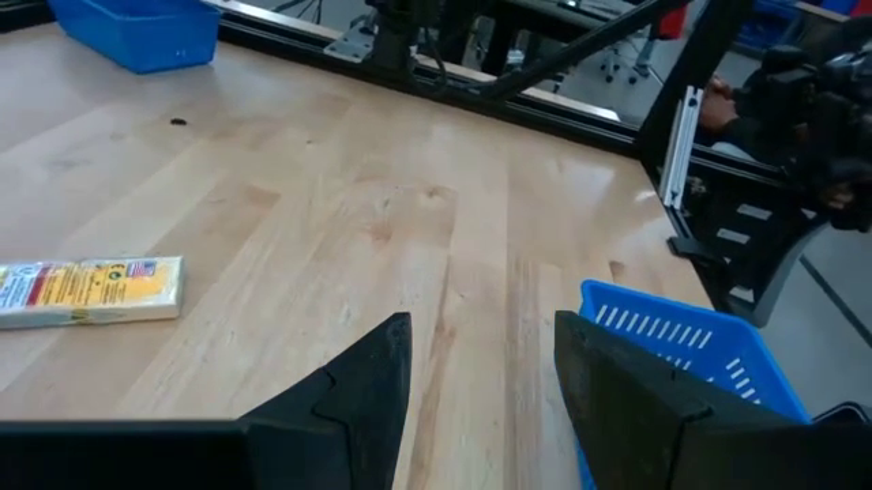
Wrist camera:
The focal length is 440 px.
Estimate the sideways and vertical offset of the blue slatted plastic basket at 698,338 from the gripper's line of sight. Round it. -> Go 15 cm right and 9 cm down.
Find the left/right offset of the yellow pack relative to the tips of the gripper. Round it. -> Probably 19 cm left.
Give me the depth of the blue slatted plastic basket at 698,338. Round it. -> Its depth is about 27 cm.
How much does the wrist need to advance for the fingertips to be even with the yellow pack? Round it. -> Approximately 11 cm.
